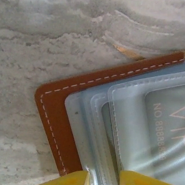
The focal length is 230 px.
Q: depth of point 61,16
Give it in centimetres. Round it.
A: Maybe 7 centimetres.
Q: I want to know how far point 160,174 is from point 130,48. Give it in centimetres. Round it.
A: I'd say 5 centimetres.
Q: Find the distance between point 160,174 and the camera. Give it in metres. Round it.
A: It's about 0.09 metres away.
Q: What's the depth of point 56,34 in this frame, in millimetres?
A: About 76 millimetres.
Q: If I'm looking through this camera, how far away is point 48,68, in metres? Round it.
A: It's 0.08 metres away.
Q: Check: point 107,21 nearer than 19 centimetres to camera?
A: yep
